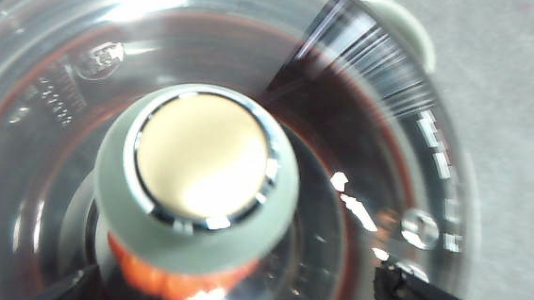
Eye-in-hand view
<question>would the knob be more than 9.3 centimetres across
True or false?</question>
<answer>False</answer>
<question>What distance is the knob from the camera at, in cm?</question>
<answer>13.2 centimetres</answer>
